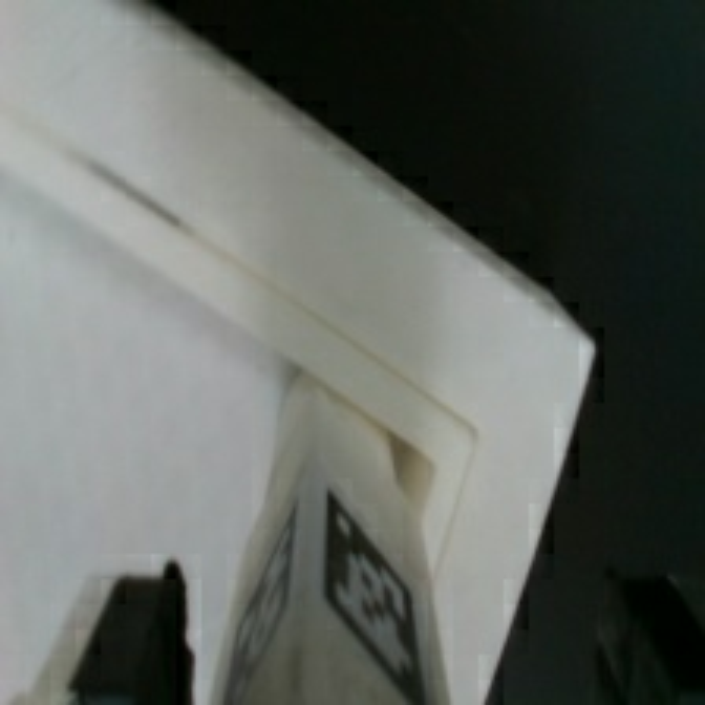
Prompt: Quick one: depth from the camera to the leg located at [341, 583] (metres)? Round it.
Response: 0.08 metres

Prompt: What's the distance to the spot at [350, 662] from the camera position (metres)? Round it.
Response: 0.07 metres

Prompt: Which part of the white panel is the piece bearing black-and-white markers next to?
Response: The inner corner of its raised rim.

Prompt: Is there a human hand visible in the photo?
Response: No, none is visible.

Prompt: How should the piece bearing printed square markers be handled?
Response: Grip it gently by its sides and avoid scratching the printed markers.

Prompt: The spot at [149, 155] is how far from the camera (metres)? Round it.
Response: 0.10 metres

